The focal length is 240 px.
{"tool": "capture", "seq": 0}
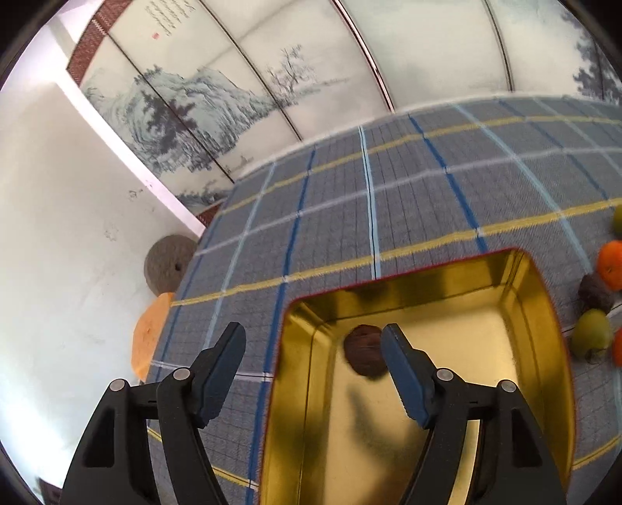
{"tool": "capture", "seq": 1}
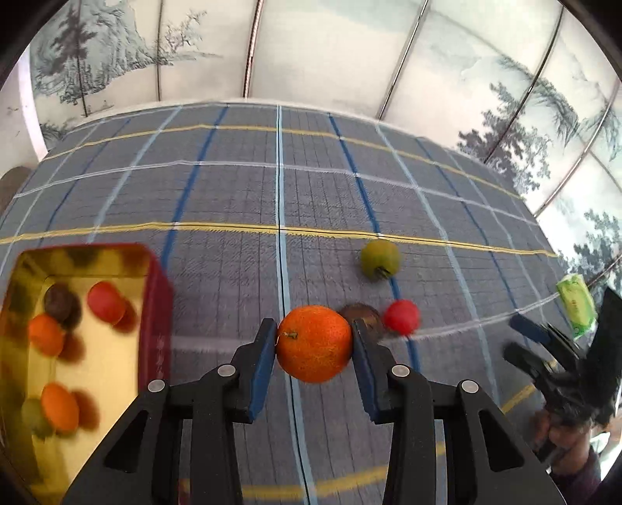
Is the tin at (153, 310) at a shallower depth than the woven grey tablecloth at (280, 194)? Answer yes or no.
Yes
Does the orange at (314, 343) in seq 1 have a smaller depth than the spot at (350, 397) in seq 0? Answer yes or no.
Yes
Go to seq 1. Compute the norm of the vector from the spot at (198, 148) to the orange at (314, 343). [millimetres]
305 millimetres
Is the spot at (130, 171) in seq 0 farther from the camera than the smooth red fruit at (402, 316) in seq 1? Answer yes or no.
Yes
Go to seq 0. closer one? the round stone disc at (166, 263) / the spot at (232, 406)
The spot at (232, 406)
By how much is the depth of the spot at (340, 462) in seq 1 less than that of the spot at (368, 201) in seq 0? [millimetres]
110 millimetres
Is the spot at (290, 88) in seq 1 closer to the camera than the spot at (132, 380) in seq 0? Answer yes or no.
Yes
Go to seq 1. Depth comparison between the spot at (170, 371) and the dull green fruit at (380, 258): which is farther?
The dull green fruit at (380, 258)
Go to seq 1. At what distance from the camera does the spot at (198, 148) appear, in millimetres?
276 millimetres
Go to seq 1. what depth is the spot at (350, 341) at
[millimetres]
106 millimetres
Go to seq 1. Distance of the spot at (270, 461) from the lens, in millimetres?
116 millimetres
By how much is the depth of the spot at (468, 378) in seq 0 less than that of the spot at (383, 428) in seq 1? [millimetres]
32 millimetres
